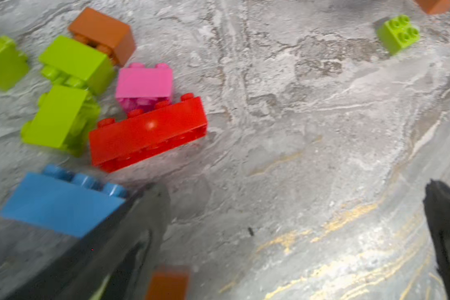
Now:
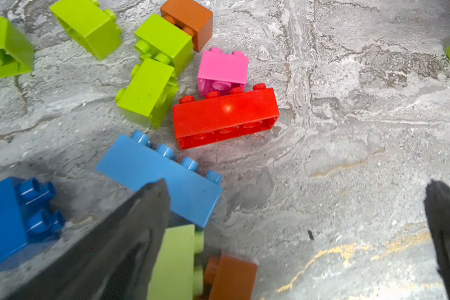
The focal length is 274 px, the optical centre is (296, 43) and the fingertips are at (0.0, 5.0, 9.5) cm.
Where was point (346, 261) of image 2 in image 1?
[286, 249]
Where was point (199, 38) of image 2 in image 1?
[118, 54]
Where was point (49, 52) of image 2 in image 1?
out of view
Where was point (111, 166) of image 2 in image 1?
[18, 208]
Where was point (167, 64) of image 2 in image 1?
[79, 88]
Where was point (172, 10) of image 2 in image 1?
[82, 29]
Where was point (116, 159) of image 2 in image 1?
[25, 199]
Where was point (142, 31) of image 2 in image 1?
[47, 56]
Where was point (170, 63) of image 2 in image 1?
[83, 87]
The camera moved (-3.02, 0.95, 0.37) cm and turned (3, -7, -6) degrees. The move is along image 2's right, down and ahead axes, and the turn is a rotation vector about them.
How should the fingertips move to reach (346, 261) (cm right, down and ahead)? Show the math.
In image 1: (286, 249)
Lens distortion: small
With the camera's turn undone = (286, 249) rotated by (-3, 7, 6) degrees = (297, 271)
Shift in x = 297 − 346 = -49 px
Pixels from centre = 297 − 296 = 1 px
Depth = (focal length × move right − pixels from centre × move ahead) ÷ shift = (274 × (-3.02) − 1 × 0.37) ÷ (-49) = (-827.48 − 0.37) ÷ (-49) = -827.85 ÷ (-49) = 16.9 cm
Right of the camera ≈ 3.1 cm
Down from the camera ≈ 12.6 cm
Offset = (right, down, depth) − fingertips = (3.1, 12.6, 16.9) − (0.0, 5.0, 9.5) = (3.1, 7.6, 7.4) cm
Would closing now pinch that exact spot? no
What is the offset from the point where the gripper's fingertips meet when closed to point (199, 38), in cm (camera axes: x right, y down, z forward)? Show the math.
In image 1: (118, 54)
Lens distortion: small
With the camera's turn undone = (118, 54) rotated by (-3, 7, 6) degrees = (161, 51)
Shift in x = 161 − 199 = -38 px
Pixels from centre = 161 − 296 = -135 px
Depth = (focal length × move right − pixels from centre × move ahead) ÷ shift = (274 × (-3.02) − (-135) × 0.37) ÷ (-38) = (-827.48 − (-49.95)) ÷ (-38) = -777.53 ÷ (-38) = 20.5 cm
Right of the camera = (x − centre x) × depth ÷ focal length = (199 − 296) × 20.5 ÷ 274 = -7.3 cm
Down from the camera = (y − centre y) × depth ÷ focal length = (38 − 43) × 20.5 ÷ 274 = -0.4 cm
Offset = (right, down, depth) − fingertips = (-7.3, -0.4, 20.5) − (0.0, 5.0, 9.5) = (-7.3, -5.4, 11.0) cm
Would closing now pinch that exact spot? no
